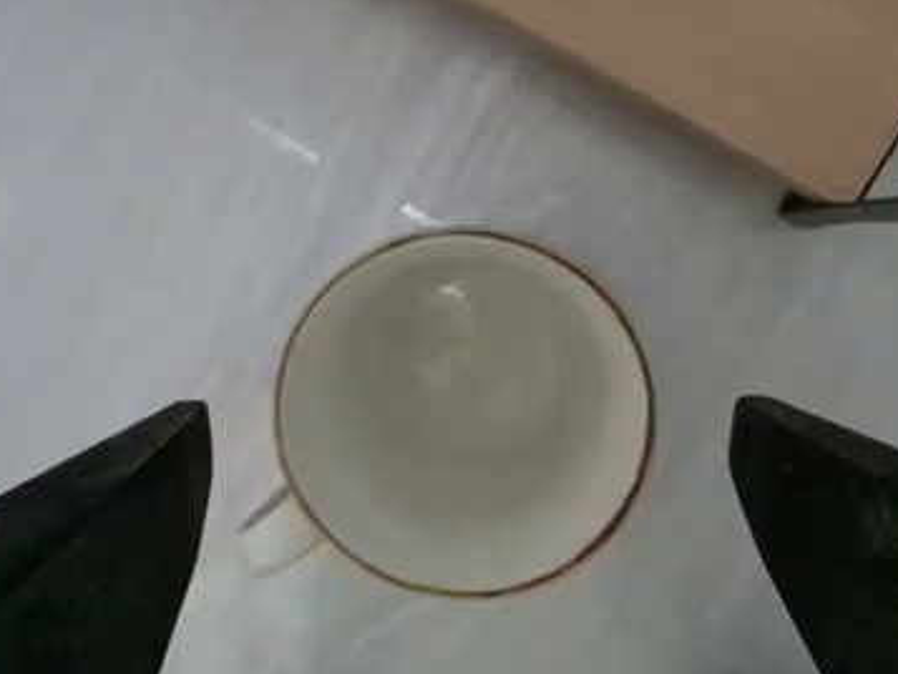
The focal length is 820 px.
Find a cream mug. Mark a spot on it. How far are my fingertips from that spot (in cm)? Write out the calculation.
Where the fingertips would meet: pixel (492, 437), depth: about 11.0 cm
Cream mug: pixel (461, 413), depth: about 21.0 cm
Ahead = object depth - fingertip depth = 21.0 - 11.0 = 10.0 cm
Right of the fingertips: about 0.1 cm
Down from the fingertips: about 1.2 cm
Straight-line distance = sqrt(ahead^2 + right^2 + down^2) = sqrt(10.0^2 + 0.1^2 + 1.2^2) = 10.1 cm
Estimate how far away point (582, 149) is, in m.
0.319
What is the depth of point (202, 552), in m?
0.341
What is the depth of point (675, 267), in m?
0.317
